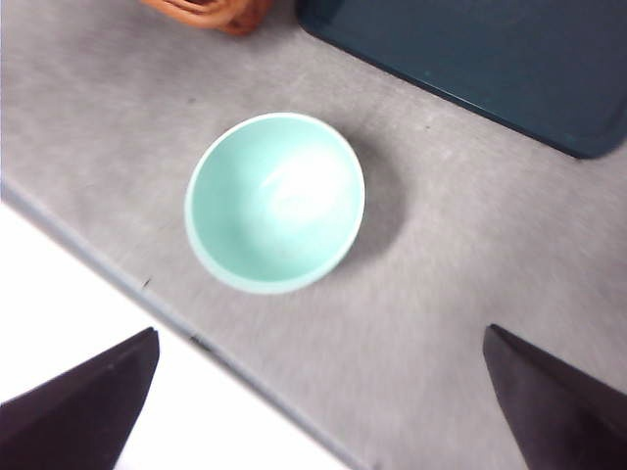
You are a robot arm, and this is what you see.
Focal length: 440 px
* **the mint-green bowl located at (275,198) L-R distance from jaws:** left by 3.5cm
* **the mint-green bowl along-axis offset from the fingertips:** 21.6cm
